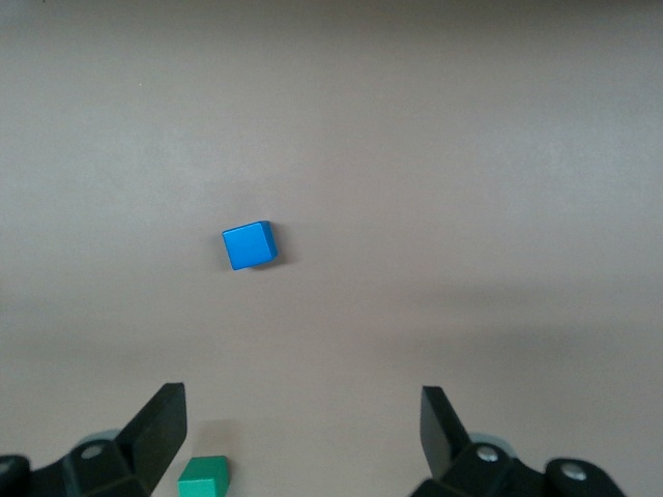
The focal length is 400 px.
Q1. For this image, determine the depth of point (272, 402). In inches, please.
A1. 21.6 in

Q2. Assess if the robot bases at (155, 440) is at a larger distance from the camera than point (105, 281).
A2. No

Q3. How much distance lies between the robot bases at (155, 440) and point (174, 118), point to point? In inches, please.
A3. 18.6 in

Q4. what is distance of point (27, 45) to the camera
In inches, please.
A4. 19.7 in

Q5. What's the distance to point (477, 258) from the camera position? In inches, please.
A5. 20.7 in

